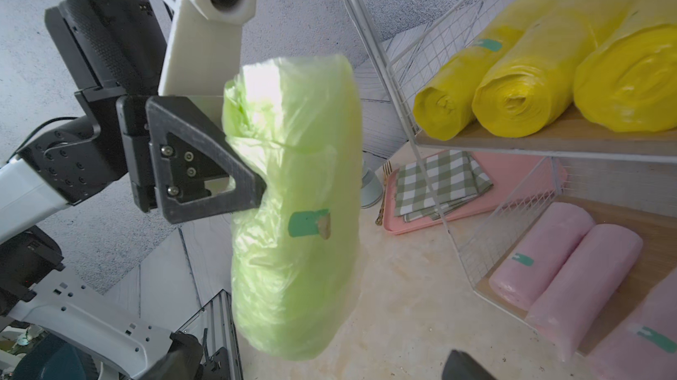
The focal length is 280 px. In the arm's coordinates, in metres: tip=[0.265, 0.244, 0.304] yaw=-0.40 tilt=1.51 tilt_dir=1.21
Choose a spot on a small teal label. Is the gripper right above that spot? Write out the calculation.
Small teal label: at (489, 44)
Going straight down, the gripper lands: below the image
Offset right in the image ≈ 0.154 m
Offset up in the image ≈ 0.191 m
Image right, in the arm's axes = (cos(yaw), sin(yaw)) = (cos(-0.40), sin(-0.40)) = (0.921, -0.389)
Image up, in the arm's axes = (-sin(yaw), cos(yaw)) = (0.389, 0.921)
Move = offset right × image right + offset up × image up = 0.154 × (0.921, -0.389) + 0.191 × (0.389, 0.921) = (0.216, 0.116) m
Target = tip + move = (0.265, 0.244) + (0.216, 0.116) = (0.481, 0.360) m
Length of the move = √(0.216² + 0.116²) = 0.245 m
Lined up (within 0.02 m)? 0.245 ≥ 0.02, so no
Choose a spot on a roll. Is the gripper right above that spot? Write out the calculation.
Roll: at (647, 82)
Going straight down, the gripper lands: below the image
Offset right in the image ≈ 0.164 m
Offset up in the image ≈ 0.081 m
Image right, in the arm's axes = (cos(yaw), sin(yaw)) = (cos(-0.40), sin(-0.40)) = (0.921, -0.389)
Image up, in the arm's axes = (-sin(yaw), cos(yaw)) = (0.389, 0.921)
Move = offset right × image right + offset up × image up = 0.164 × (0.921, -0.389) + 0.081 × (0.389, 0.921) = (0.183, 0.011) m
Target = tip + move = (0.265, 0.244) + (0.183, 0.011) = (0.448, 0.255) m
Length of the move = √(0.183² + 0.011²) = 0.183 m
Lined up (within 0.02 m)? 0.183 ≥ 0.02, so no
